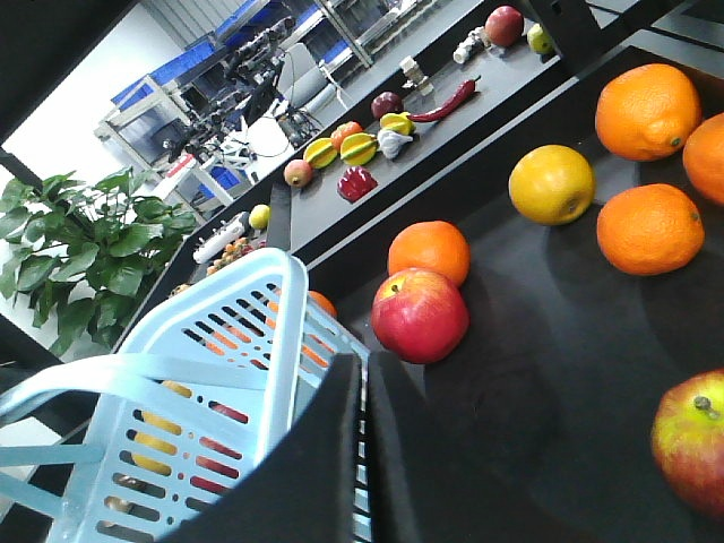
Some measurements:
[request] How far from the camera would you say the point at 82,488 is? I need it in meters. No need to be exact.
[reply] Around 0.39 m.
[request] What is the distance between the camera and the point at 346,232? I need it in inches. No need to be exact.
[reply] Maybe 36 in.
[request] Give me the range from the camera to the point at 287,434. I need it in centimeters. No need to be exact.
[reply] I'd estimate 8 cm.
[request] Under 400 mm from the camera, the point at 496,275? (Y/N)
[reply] N.
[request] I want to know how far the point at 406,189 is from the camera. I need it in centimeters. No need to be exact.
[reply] Maybe 87 cm.
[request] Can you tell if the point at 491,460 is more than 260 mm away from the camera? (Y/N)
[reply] Y.
